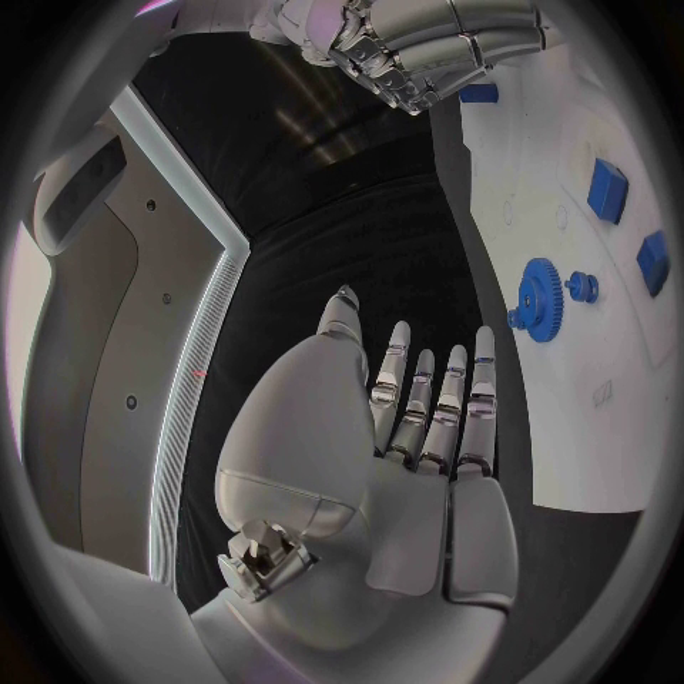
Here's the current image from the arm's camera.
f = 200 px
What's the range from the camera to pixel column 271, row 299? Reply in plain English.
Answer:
Roughly 40.3 in.
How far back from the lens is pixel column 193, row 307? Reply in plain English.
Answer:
Around 42.6 in.
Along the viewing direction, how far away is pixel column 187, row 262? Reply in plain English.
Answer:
About 39.3 in.
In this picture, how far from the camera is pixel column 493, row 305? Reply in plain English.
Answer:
Maybe 8.5 in.
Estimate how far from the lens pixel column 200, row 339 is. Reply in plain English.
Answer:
Depth: 43.1 in.
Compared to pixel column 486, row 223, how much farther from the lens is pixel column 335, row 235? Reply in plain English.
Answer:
Something like 30.5 in.
